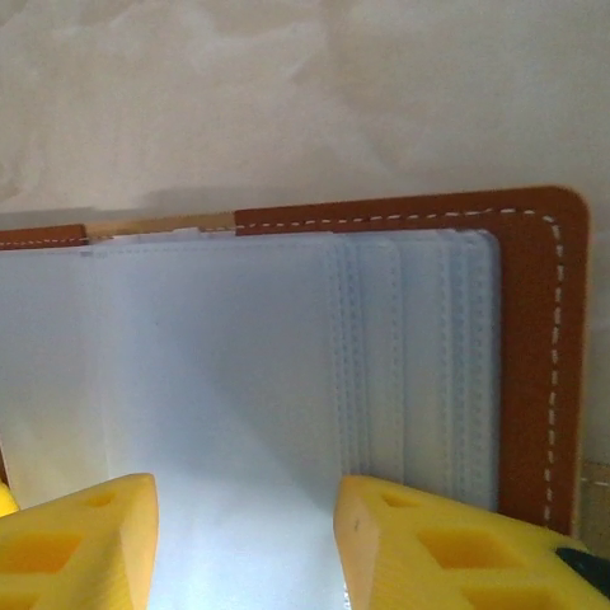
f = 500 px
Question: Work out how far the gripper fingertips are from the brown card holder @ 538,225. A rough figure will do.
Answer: about 7 centimetres

